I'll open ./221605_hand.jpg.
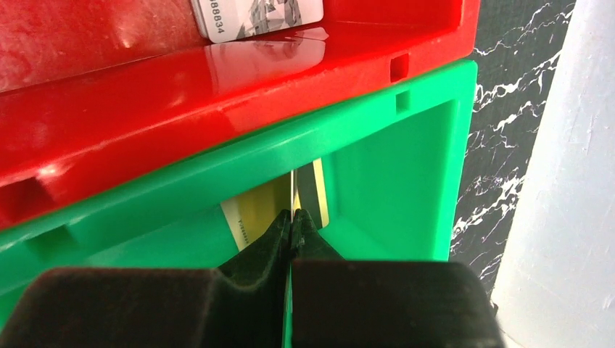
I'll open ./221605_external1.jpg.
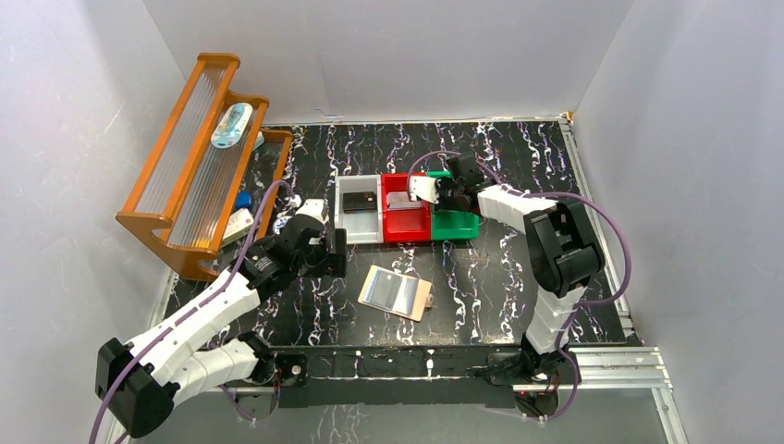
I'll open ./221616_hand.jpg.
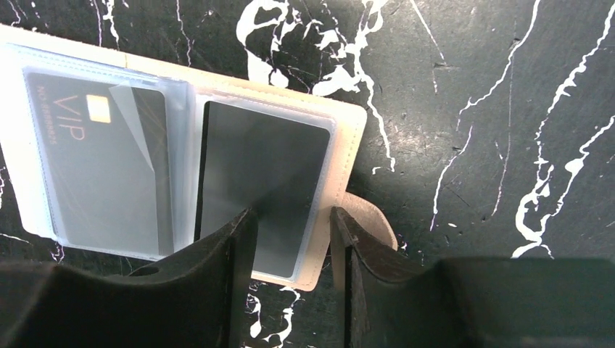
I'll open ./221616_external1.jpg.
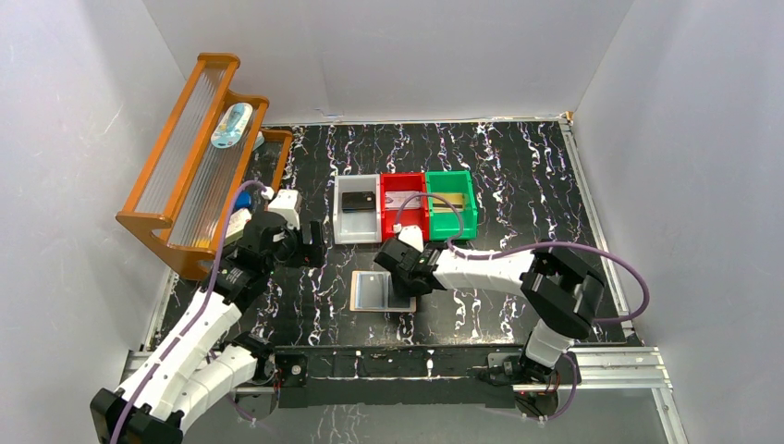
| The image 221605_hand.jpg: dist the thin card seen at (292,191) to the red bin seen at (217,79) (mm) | 86 |
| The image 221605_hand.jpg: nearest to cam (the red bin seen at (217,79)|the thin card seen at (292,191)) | red bin |
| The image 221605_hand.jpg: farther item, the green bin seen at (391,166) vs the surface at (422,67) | green bin seen at (391,166) |
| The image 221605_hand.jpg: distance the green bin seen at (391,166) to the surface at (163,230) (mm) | 113 |
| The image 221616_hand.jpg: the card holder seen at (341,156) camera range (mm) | 141 |
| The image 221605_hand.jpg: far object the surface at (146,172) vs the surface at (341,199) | surface at (341,199) |
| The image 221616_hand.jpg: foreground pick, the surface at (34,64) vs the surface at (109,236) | surface at (34,64) |
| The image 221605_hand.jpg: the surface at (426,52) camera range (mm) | 91 |
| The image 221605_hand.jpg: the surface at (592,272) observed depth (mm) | 368 |
